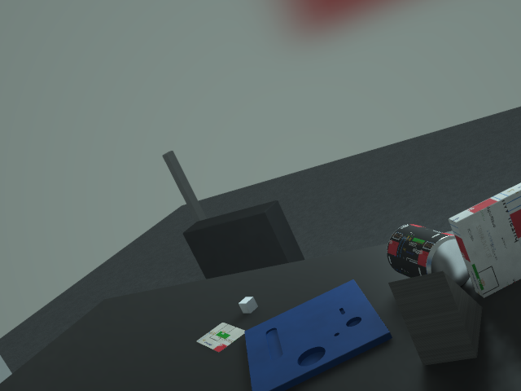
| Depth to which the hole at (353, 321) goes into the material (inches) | 0.2 |
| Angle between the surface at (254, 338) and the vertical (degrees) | 90 |
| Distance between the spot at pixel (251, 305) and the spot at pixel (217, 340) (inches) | 3.3 |
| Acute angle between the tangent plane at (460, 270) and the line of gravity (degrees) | 0 |
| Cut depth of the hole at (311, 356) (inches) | 0.3 |
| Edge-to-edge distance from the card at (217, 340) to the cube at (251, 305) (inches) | 1.3 |
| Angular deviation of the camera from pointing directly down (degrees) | 77 |
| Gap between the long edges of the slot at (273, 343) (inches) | 0.7 |
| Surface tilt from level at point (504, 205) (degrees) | 90 |
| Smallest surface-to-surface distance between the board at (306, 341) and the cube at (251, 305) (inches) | 2.9 |
